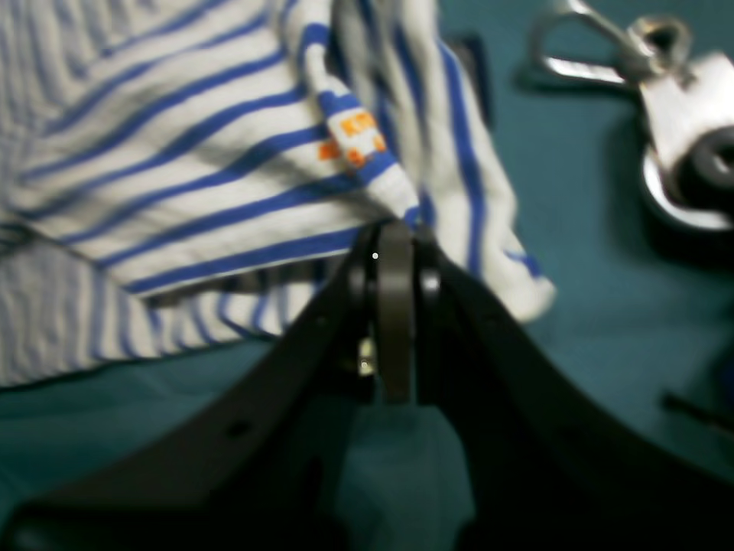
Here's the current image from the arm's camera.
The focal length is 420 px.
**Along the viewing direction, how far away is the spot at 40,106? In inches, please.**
Around 9.3in

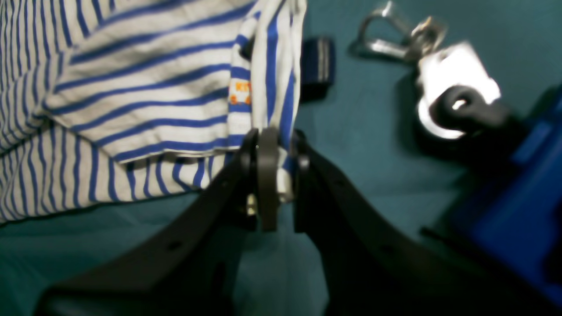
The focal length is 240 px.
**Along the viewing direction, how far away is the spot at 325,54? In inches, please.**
Around 5.4in

